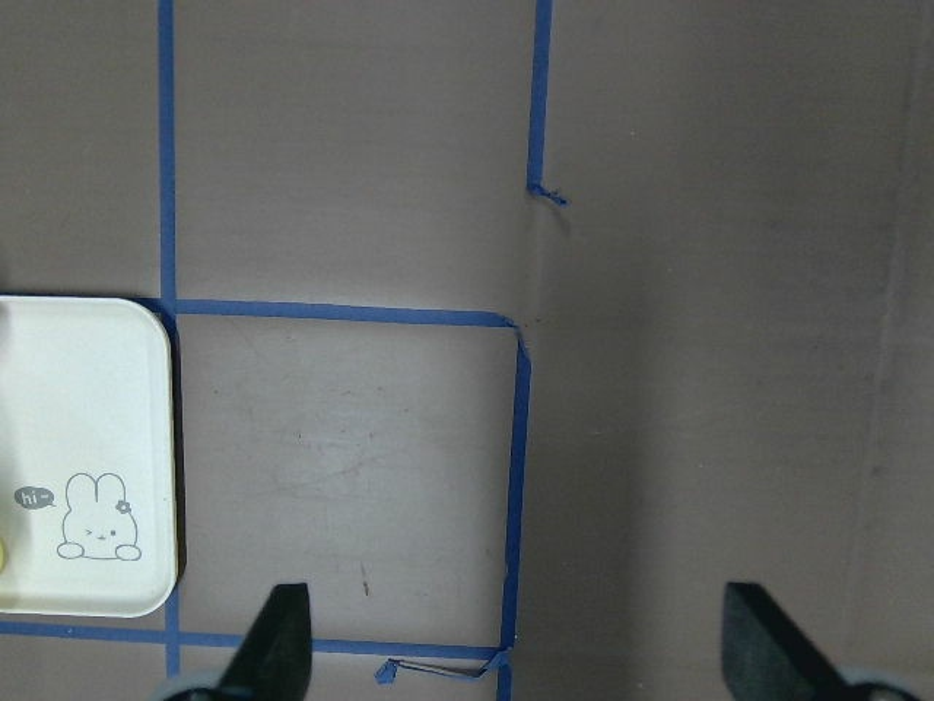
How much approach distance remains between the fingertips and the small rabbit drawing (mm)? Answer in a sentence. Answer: The approach-axis offset between the TCP and the small rabbit drawing is 303 mm.
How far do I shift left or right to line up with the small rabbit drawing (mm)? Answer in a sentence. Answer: The left-right offset of the small rabbit drawing with respect to the end effector is 276 mm to the left.
